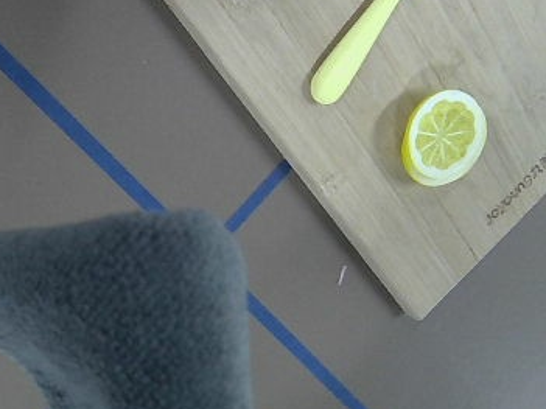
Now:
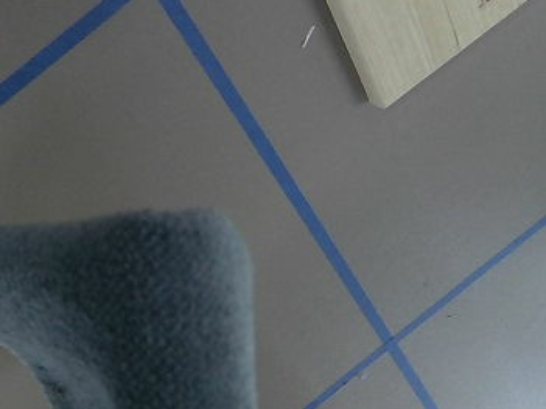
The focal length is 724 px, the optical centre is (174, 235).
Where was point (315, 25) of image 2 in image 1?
[346, 265]
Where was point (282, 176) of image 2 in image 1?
[338, 390]
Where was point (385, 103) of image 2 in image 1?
[419, 316]
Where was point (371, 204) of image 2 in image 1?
[423, 397]
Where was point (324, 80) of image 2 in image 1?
[362, 305]
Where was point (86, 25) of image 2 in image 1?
hidden
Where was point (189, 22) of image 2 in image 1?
hidden
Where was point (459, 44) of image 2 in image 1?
[477, 256]
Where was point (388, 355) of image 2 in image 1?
out of view
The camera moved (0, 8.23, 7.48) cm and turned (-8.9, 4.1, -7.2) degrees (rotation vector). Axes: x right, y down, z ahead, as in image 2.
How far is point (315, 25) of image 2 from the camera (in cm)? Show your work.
Match in image 1: (346, 265)
Lens distortion: small
With the camera's turn undone = (346, 265) rotated by (8.9, -4.1, 7.2) degrees = (295, 171)
Shift in y = 171 - 25 = 146 px
Pixels from centre = 171 - 235 = -64 px
Depth = (focal length × move down - pixels from centre × move ahead) / shift = (724 × 8.23 - (-64) × 7.48) / 146 = (5958.52 - (-478.72)) / 146 = 6437.24 / 146 = 44.1 cm
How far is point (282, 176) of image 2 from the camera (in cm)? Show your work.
Match in image 1: (338, 390)
Lens distortion: small
With the camera's turn undone = (338, 390) rotated by (8.9, -4.1, 7.2) degrees = (268, 290)
Shift in y = 290 - 176 = 114 px
Pixels from centre = 290 - 235 = 55 px
Depth = (focal length × move down - pixels from centre × move ahead) / shift = (724 × 8.23 - 55 × 7.48) / 114 = (5958.52 - 411.4) / 114 = 5547.12 / 114 = 48.7 cm
